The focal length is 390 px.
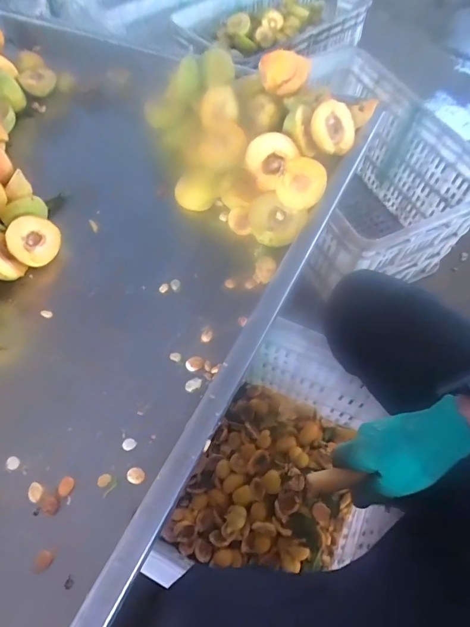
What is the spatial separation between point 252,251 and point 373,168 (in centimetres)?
70.3

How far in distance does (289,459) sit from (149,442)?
1.262ft

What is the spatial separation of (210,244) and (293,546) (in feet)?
1.600

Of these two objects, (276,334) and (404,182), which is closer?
(276,334)

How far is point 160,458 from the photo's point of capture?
1.170ft

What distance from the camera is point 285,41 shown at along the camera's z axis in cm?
106.7

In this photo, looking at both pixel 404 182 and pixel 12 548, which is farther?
pixel 404 182

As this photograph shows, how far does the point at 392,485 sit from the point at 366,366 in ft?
0.728

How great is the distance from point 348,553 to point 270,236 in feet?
1.519

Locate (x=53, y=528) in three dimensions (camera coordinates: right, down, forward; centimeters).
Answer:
(-15.4, 18.3, 32.8)

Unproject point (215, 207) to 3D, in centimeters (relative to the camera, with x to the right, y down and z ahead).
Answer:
(-2.6, -14.0, 51.3)

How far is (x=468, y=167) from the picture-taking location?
0.780m

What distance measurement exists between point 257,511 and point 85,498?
1.231 feet

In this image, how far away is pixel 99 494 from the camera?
341 millimetres

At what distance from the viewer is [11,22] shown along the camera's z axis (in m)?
0.721

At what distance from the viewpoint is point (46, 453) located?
359 mm

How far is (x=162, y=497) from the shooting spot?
29.2cm

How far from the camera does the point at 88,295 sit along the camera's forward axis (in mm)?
445

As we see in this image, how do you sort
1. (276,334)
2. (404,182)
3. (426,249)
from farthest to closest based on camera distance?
(404,182) → (426,249) → (276,334)

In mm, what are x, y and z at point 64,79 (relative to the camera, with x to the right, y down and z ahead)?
(-287, -395, 650)

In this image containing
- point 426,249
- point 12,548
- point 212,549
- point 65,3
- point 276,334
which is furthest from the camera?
point 65,3

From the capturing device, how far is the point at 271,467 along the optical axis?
2.190 feet

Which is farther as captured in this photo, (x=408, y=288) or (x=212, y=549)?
(x=212, y=549)
